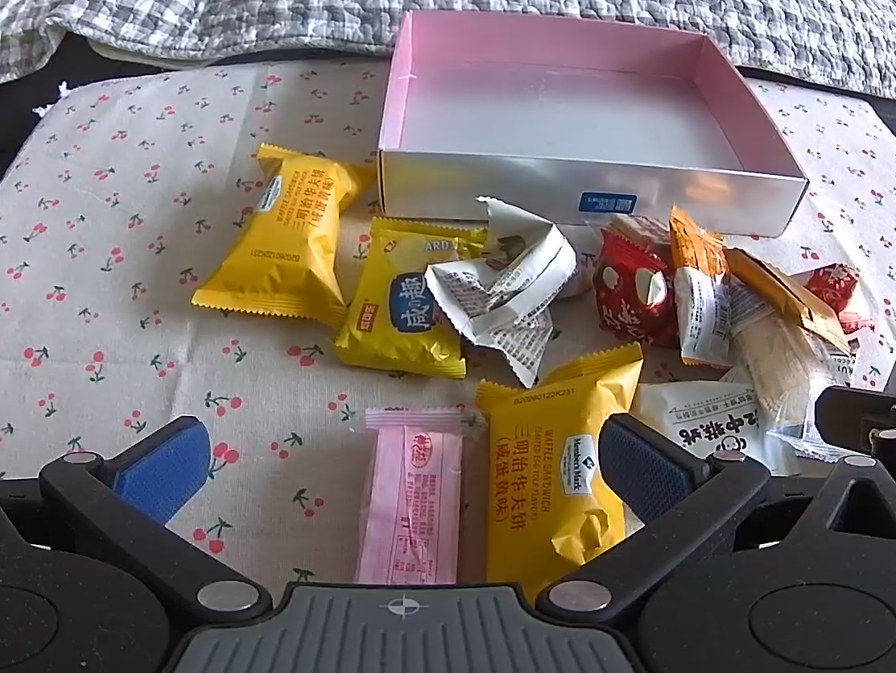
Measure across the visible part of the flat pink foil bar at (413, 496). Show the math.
Actual size: about 3.4 cm
Edges: (369, 494), (461, 500)
Size in pixels = sqrt((461 - 369)^2 + (500 - 494)^2) = 92 px
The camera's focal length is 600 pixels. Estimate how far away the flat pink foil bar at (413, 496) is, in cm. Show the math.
Distance from the camera = focal length * actual size / size in pixels = 600 * 3.4 / 92 = 22.2 cm
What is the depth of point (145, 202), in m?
0.363
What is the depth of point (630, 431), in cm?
11.9
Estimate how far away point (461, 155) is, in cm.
30.7
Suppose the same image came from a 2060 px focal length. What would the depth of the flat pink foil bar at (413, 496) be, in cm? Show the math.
Distance from the camera = focal length * actual size / size in pixels = 2060 * 3.4 / 92 = 76.1 cm
